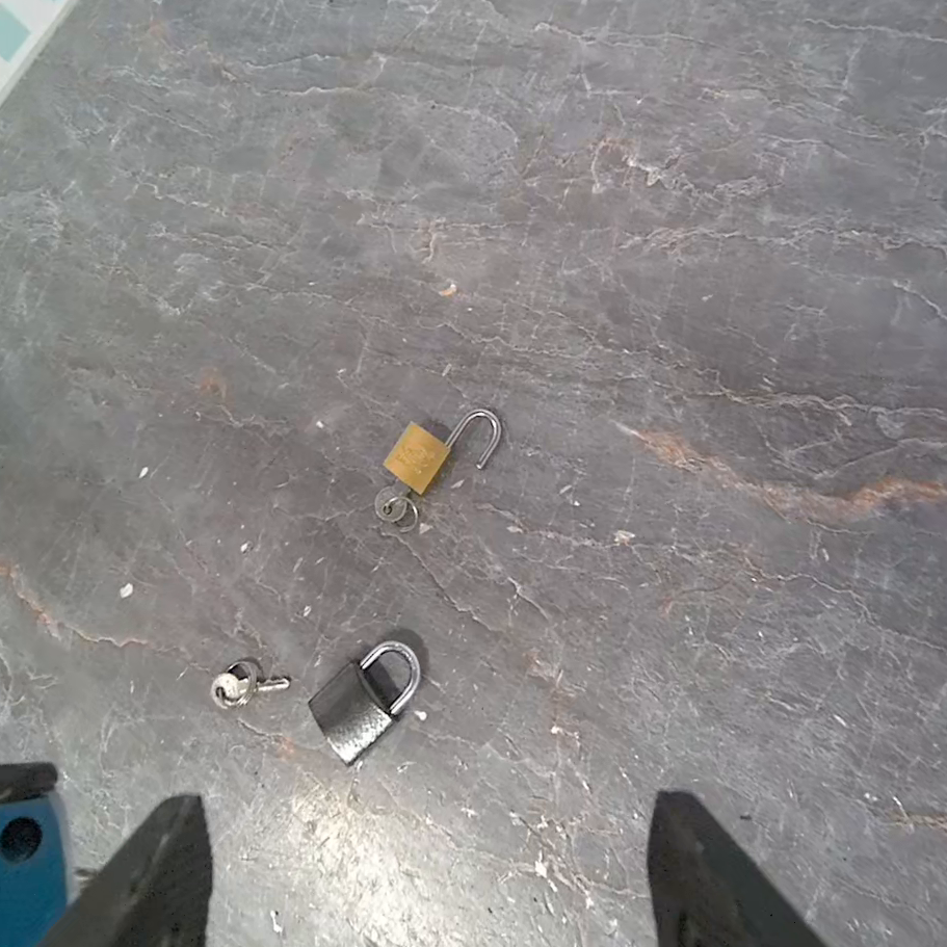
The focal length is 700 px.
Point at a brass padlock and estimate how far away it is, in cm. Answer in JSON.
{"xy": [415, 459], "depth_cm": 32.3}
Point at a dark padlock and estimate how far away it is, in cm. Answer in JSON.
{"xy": [352, 715], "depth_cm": 30.0}
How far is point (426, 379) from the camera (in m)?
0.34
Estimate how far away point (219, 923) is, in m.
0.31
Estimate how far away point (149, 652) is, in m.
0.35
